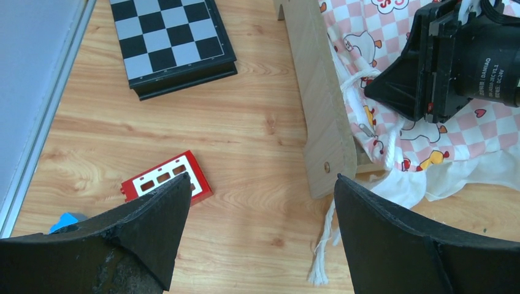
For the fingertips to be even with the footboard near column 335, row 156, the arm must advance 8.1 cm.
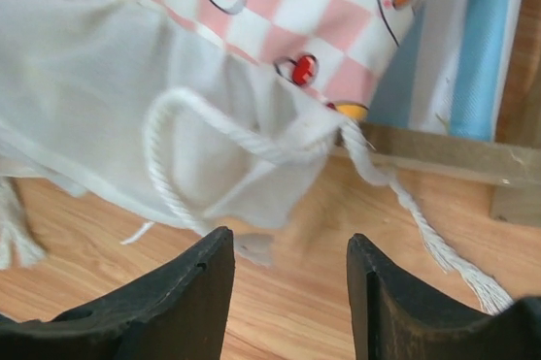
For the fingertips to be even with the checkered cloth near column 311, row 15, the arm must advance 5.9 cm.
